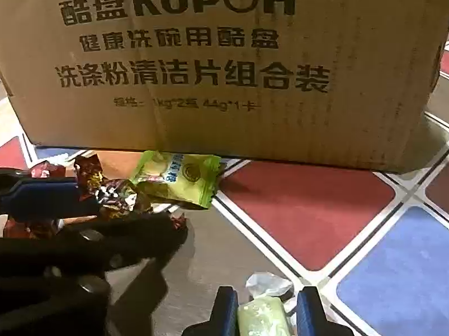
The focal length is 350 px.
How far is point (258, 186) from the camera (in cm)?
17.1
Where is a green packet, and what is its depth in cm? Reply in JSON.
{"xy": [170, 176], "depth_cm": 15.8}
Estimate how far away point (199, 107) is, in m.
0.156
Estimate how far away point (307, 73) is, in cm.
13.5
